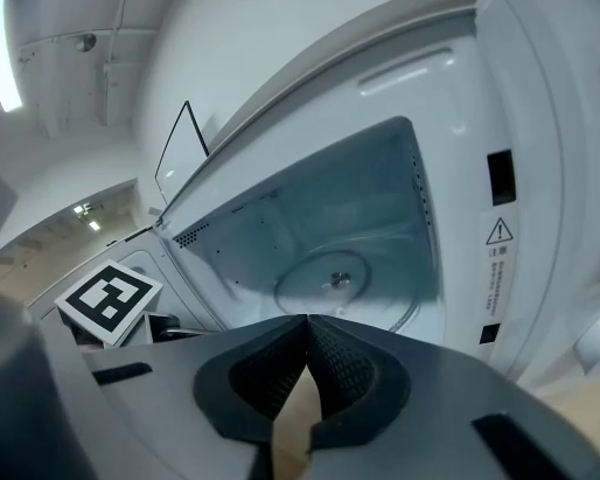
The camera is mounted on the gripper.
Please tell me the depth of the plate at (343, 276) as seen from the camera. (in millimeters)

288 mm.

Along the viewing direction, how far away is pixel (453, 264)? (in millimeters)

69 mm.

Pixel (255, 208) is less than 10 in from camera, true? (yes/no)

No.

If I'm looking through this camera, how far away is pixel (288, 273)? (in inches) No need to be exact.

15 in.

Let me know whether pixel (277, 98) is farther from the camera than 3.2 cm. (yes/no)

Yes.

